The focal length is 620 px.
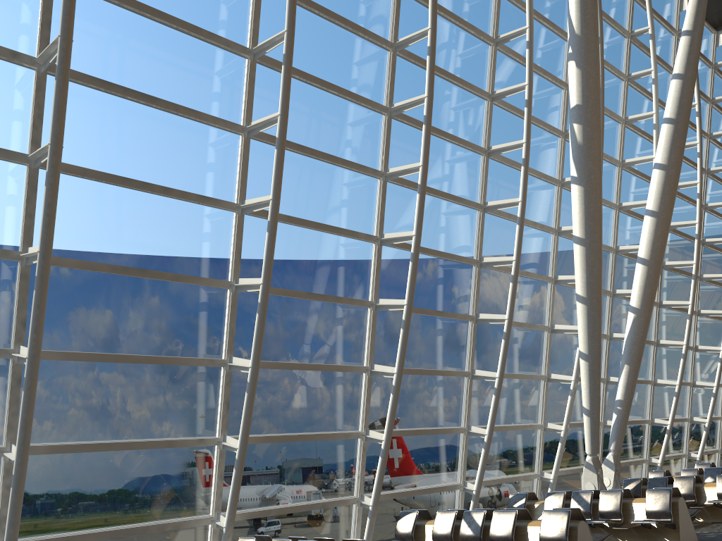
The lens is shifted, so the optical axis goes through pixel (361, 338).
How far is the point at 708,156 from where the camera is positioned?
64.0ft

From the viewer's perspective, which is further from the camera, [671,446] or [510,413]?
[671,446]

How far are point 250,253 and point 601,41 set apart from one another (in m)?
9.78

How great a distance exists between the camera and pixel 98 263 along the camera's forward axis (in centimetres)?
764

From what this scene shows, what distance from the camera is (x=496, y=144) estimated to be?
12.7 m

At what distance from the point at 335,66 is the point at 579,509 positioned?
760 cm

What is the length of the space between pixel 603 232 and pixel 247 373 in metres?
10.7

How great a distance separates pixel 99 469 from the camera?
25.6 feet

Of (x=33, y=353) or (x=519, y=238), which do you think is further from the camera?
(x=519, y=238)

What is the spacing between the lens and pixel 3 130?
6.99 meters

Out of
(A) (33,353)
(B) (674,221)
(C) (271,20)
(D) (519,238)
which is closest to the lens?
(A) (33,353)

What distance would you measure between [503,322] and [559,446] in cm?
367

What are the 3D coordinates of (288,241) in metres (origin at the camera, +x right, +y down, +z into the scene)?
(-1.11, -1.47, 9.53)

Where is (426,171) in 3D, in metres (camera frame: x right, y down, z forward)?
(1.04, -2.66, 9.93)

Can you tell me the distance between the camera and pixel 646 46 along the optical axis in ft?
54.4

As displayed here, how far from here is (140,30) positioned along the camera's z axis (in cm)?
794

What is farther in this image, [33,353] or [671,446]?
[671,446]

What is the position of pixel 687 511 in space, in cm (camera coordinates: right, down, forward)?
(520, 276, 991)

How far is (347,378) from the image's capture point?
34.1 ft

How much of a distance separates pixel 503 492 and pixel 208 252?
8.34 meters

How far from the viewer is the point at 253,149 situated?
9072 millimetres

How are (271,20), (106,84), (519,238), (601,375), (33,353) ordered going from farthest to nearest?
(601,375)
(519,238)
(271,20)
(106,84)
(33,353)

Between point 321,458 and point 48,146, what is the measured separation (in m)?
5.97
